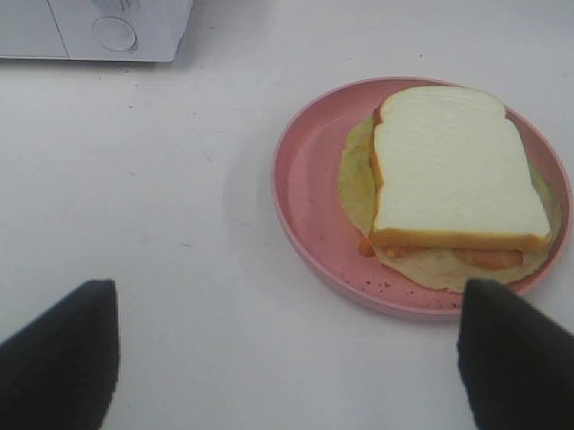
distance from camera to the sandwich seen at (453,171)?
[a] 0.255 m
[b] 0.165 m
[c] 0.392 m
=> c
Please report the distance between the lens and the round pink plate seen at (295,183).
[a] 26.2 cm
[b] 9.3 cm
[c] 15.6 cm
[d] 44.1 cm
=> d
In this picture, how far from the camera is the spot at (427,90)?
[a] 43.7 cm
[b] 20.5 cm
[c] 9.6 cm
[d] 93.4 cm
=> a
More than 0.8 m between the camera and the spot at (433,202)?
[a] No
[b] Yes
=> a
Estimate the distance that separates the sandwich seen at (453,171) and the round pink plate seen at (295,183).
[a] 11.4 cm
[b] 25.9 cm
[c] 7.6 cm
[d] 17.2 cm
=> a
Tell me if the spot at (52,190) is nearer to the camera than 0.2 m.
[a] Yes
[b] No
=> b
